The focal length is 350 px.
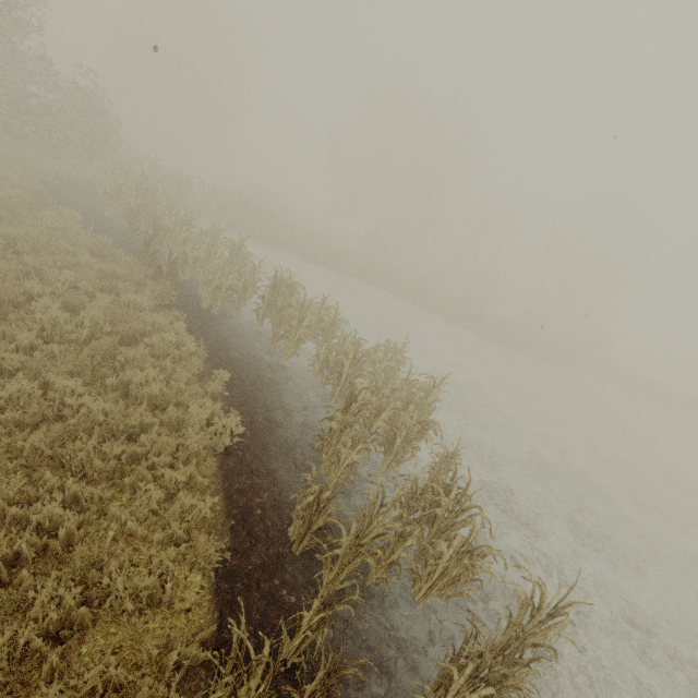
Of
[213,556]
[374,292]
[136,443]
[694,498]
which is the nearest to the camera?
[213,556]

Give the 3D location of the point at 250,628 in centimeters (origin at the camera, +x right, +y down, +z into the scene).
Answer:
(-118, 334, 416)

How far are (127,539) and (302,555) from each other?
7.81 feet

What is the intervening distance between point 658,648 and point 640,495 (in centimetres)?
811

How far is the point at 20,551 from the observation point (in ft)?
12.2

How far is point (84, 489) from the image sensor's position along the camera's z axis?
4.37m

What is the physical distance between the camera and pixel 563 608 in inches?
173

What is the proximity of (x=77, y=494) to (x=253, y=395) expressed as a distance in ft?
13.1

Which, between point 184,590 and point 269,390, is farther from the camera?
point 269,390

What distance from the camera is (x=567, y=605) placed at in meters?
4.36

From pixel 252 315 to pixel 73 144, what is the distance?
17752 mm

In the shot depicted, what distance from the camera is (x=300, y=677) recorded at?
3613 millimetres

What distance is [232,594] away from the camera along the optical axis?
4395 millimetres

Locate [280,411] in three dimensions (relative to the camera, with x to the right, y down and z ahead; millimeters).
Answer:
(-1578, 1452, 8078)

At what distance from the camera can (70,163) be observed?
58.7ft

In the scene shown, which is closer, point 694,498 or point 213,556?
point 213,556

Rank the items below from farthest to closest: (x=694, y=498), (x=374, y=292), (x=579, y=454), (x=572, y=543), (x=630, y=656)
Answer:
(x=374, y=292) > (x=694, y=498) > (x=579, y=454) > (x=572, y=543) > (x=630, y=656)

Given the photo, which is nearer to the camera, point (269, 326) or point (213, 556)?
point (213, 556)

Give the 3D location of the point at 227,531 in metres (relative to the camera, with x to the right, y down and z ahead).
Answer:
(-1.77, 2.65, 5.07)

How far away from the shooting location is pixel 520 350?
27.6m
